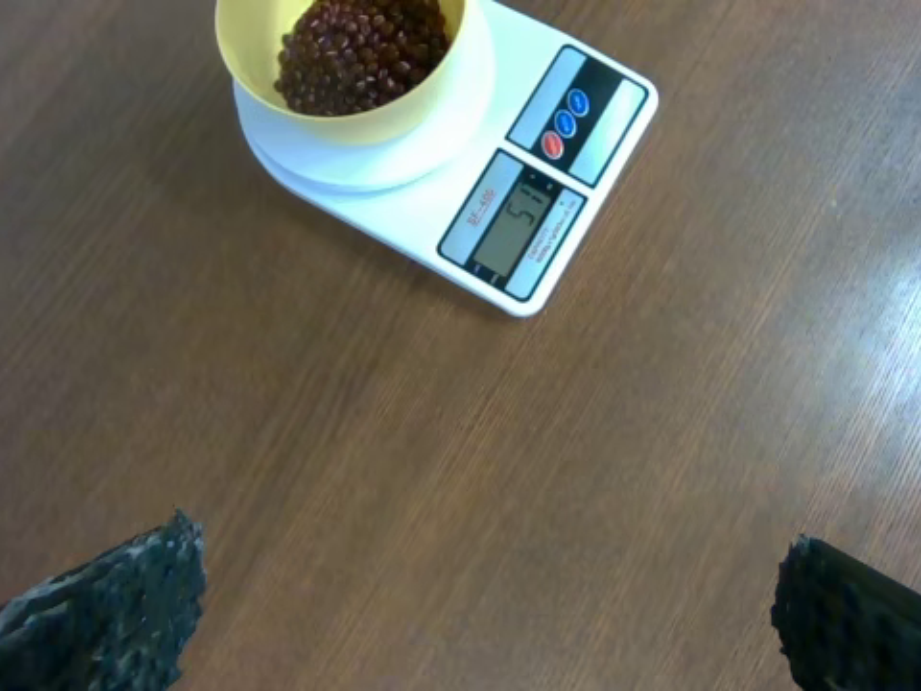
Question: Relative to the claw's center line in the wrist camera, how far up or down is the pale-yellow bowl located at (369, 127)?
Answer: 36 millimetres up.

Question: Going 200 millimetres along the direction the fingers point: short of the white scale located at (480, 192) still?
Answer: Yes.

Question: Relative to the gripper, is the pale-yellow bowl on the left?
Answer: Yes.

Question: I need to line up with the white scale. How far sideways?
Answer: 10 millimetres to the left.

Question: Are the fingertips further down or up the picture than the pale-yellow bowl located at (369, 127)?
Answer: Down.

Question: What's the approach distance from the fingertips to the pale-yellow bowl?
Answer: 233 millimetres.

